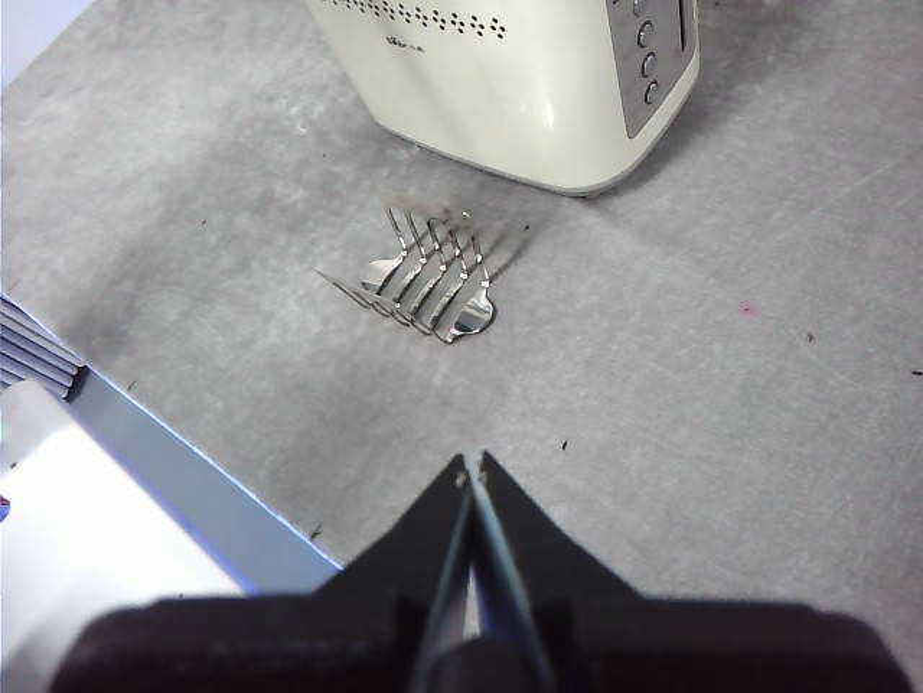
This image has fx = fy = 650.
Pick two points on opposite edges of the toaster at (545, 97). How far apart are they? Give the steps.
Real size: about 23.9 cm
Edge pixels: (361, 97), (685, 97)
Size in pixels = 685 - 361 = 324 px
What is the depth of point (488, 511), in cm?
10.3
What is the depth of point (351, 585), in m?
0.081
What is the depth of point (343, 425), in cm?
43.1
